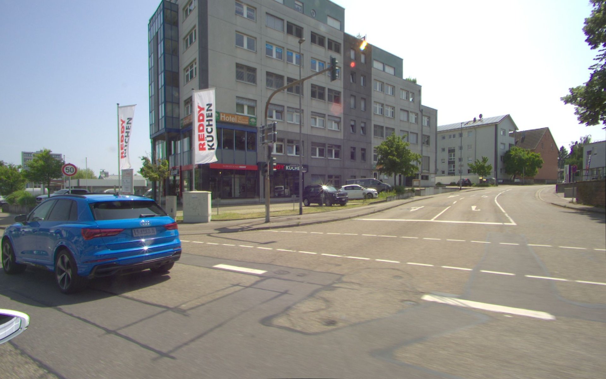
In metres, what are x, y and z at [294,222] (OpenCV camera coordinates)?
(-0.46, 1.29, 15.46)

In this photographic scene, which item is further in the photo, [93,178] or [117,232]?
[93,178]

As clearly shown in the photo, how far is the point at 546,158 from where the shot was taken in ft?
259

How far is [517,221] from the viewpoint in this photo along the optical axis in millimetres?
14766

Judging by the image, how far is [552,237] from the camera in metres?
10.4

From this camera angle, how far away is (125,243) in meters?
4.65

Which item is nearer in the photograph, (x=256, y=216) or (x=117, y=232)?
(x=117, y=232)

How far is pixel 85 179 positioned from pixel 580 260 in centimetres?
6390

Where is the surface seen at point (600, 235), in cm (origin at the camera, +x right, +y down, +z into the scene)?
(1036, 134, 1081)

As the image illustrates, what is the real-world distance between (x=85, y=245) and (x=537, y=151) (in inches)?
3754

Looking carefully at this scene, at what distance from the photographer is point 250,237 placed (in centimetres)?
1131

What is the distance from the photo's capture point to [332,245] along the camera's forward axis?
9.41 meters

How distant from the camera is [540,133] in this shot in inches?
3125

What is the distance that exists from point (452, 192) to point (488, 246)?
1587 inches

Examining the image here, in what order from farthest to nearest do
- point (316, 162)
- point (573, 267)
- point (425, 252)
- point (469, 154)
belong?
1. point (469, 154)
2. point (316, 162)
3. point (425, 252)
4. point (573, 267)

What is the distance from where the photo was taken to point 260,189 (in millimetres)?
31402

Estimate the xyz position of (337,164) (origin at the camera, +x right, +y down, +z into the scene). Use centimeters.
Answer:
(421, -363, 3824)

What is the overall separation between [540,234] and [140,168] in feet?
61.6

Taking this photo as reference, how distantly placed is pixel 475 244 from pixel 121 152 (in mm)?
20938

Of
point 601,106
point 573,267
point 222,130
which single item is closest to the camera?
point 573,267

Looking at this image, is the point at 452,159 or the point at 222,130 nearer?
the point at 222,130

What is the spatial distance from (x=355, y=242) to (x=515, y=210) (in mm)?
15578

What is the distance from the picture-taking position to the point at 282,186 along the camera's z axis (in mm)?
35053
